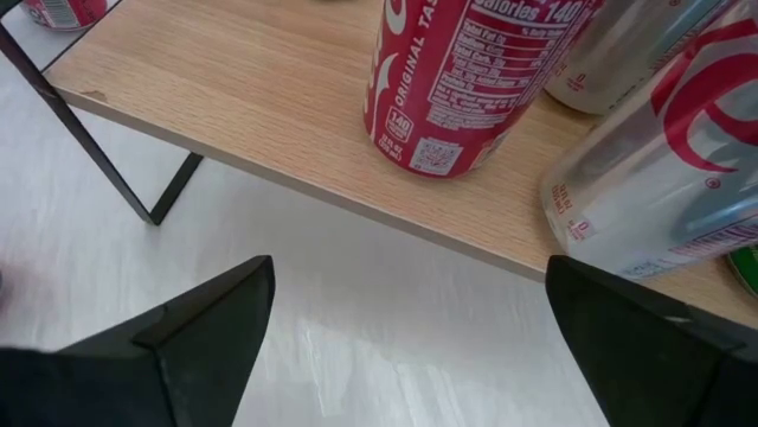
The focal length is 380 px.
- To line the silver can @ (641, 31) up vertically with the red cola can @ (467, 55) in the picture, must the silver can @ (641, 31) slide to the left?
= yes
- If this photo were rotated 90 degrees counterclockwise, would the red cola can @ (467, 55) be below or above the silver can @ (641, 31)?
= below
